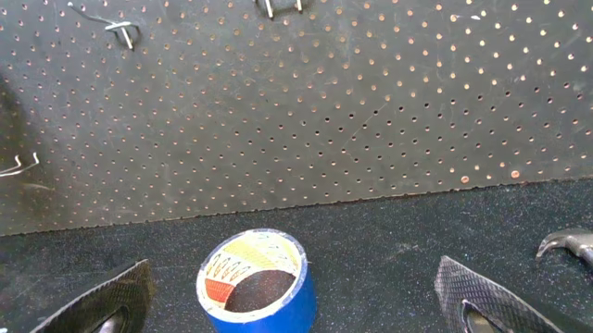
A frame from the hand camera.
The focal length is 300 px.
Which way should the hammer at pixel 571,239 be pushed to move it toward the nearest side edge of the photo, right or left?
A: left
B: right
B
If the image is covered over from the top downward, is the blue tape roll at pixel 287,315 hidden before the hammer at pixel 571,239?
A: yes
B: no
B
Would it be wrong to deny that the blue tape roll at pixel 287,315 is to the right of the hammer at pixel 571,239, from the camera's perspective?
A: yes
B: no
B
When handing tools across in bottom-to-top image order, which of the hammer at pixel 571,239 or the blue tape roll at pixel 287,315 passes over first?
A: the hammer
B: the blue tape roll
B
